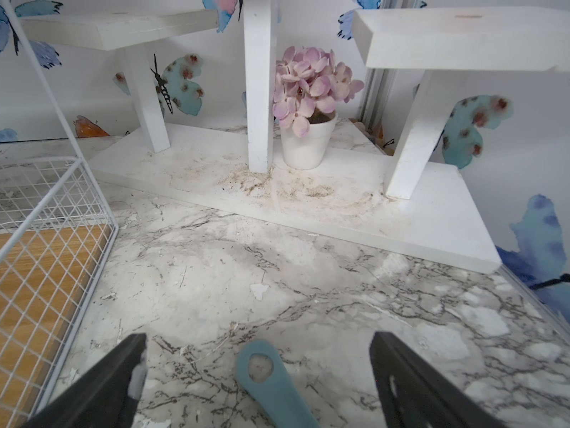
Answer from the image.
Q: I need the approach-axis distance from the fingertips to the teal handle seen at [268, 382].
A: Roughly 2.9 centimeters
Q: How far must the arm move sideways so the gripper is aligned with the teal handle seen at [268, 382]?
A: Right 0.9 centimeters
Q: What's the gripper-frame vertical offset between the gripper's line and the teal handle seen at [268, 382]?
A: Down 7.1 centimeters
Q: What is the lateral distance, with direction, from the gripper tips to the white stepped stand seen at [336, 207]?
A: Right 8.6 centimeters
Q: How far forward until the jaws are level with the white stepped stand seen at [336, 207]?
A: Roughly 16.8 centimeters
